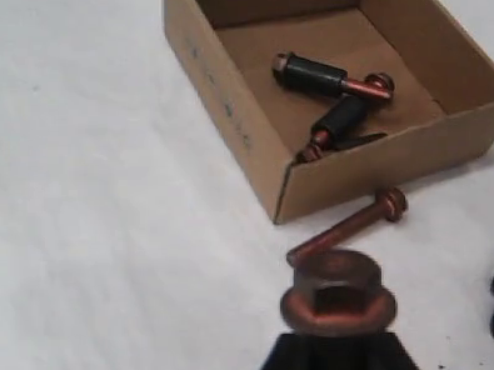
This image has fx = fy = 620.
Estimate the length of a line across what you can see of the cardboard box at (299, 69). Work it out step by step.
Real span ≈ 15.7 cm
Edge pixels: (204, 101), (453, 19)
Apparent span = √((453 − 204)² + (101 − 19)²) = 262 px
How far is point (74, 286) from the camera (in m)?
0.28
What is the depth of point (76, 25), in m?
0.37
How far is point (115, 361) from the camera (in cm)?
26.2
